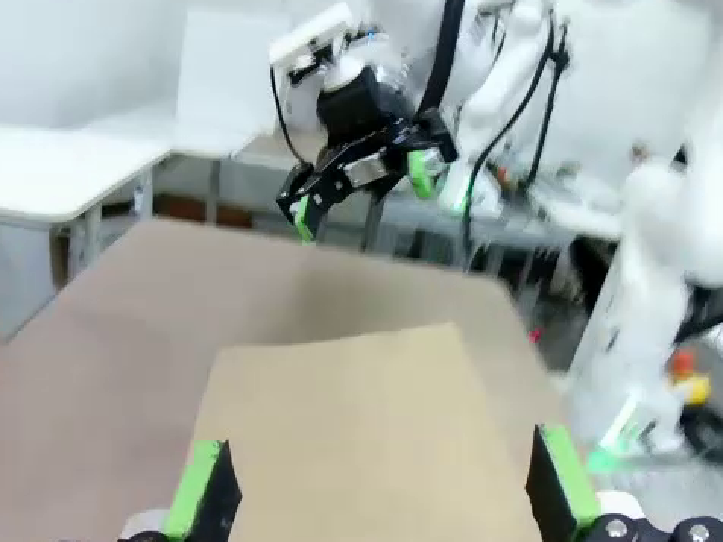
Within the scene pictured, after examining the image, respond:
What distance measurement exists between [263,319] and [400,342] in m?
0.26

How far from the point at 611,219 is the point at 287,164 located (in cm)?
113.9

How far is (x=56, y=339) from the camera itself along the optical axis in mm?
499

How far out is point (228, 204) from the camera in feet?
9.99

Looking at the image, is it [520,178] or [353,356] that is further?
[520,178]

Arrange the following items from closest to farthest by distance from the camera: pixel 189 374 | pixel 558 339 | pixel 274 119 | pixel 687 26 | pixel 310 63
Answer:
1. pixel 310 63
2. pixel 189 374
3. pixel 274 119
4. pixel 558 339
5. pixel 687 26

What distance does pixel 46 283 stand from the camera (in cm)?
177.5

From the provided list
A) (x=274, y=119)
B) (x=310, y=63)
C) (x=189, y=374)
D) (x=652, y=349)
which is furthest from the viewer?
(x=274, y=119)

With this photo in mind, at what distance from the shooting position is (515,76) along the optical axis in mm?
1504

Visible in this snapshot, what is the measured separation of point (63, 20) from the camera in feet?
6.03

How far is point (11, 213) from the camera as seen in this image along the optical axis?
76.6 centimetres

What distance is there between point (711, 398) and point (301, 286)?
2.560 feet

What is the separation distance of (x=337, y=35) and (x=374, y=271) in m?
0.43

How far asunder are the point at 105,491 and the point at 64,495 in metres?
0.03

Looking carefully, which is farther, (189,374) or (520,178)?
(520,178)

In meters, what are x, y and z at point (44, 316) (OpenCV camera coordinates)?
(-0.344, 0.049, 0.530)

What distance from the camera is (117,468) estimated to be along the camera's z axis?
375 millimetres

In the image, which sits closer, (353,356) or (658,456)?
(353,356)

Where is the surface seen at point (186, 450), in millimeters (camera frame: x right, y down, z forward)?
(-141, 145, 414)

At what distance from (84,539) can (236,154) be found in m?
1.46

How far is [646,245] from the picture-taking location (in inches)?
26.69

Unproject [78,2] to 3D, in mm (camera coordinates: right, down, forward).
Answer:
(-1187, -1146, 1925)

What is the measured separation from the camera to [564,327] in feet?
7.79
